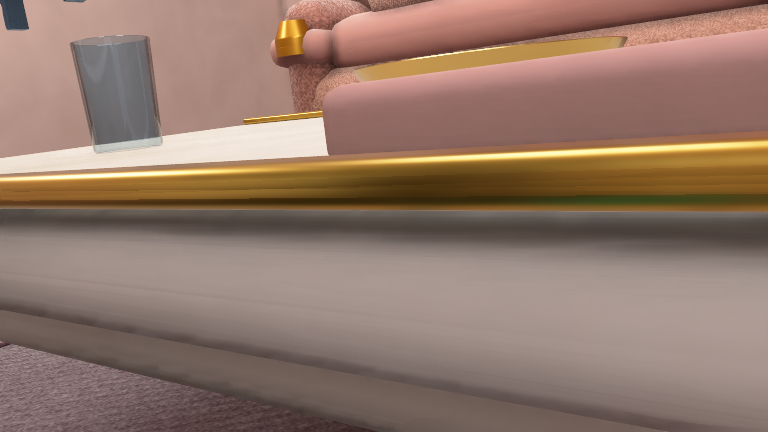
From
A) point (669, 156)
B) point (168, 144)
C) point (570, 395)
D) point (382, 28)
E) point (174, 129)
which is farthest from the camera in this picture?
point (174, 129)

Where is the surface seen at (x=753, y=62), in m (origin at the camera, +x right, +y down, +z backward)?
(0.084, -0.035, -0.157)

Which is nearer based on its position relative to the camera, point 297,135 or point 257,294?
point 257,294

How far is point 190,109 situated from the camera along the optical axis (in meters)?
3.25

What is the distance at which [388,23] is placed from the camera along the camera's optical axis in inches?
74.94

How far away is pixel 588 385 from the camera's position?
0.13 m

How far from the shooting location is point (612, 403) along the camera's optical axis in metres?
0.13

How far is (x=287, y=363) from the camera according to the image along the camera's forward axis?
302mm

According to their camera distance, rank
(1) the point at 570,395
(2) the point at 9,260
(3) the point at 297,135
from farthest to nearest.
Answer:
1. (3) the point at 297,135
2. (2) the point at 9,260
3. (1) the point at 570,395

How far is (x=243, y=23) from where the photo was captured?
3509 millimetres

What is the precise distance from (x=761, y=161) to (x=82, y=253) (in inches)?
8.03

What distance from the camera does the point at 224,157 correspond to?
0.40 meters

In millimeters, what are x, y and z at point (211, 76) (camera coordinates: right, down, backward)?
(-833, -674, -3346)

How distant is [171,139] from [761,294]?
0.87 metres

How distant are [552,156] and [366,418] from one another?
0.621 feet

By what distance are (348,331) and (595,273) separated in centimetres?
6.3

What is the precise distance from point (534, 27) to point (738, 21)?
447 millimetres

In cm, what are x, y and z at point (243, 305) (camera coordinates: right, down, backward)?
(-3.8, 2.4, -18.6)

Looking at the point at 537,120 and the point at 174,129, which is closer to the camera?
the point at 537,120

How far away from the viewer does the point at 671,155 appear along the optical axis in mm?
112

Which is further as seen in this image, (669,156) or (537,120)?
(537,120)

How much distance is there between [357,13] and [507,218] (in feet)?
6.95

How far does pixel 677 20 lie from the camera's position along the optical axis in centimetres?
148.6
